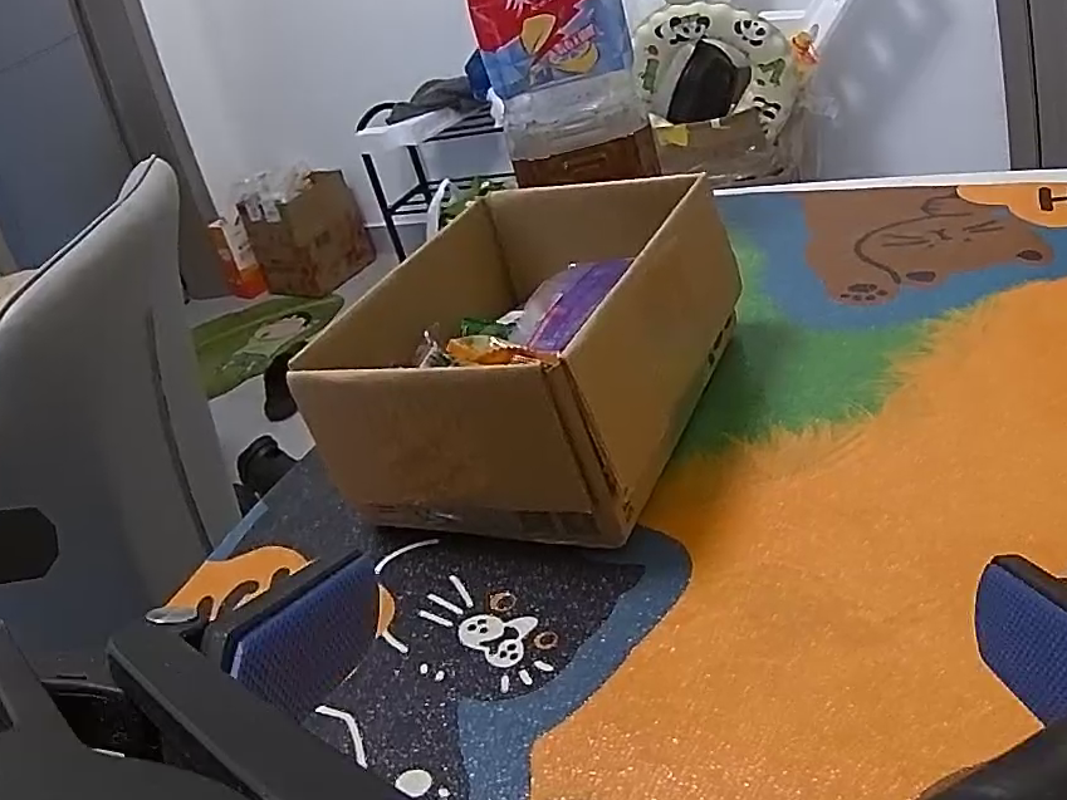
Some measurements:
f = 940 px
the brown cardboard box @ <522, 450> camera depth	15 in
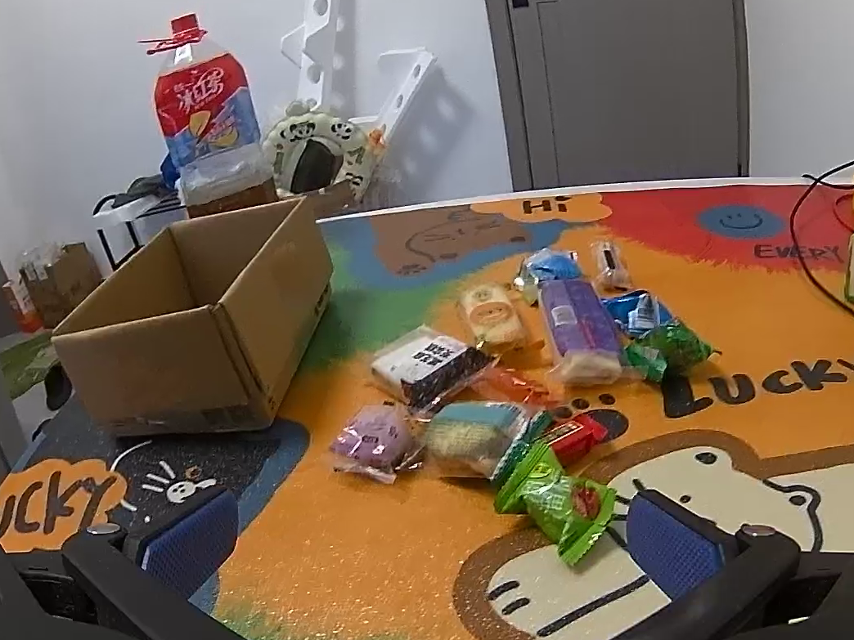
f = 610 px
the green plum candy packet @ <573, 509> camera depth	11 in
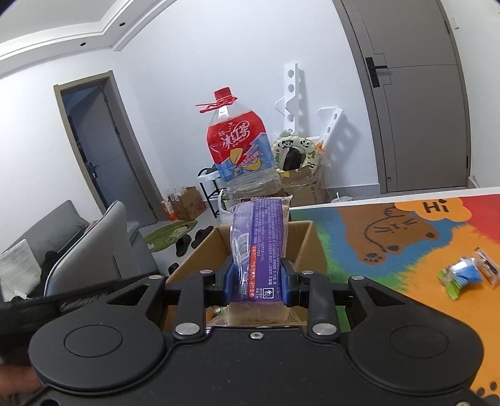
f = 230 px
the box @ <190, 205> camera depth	100 in
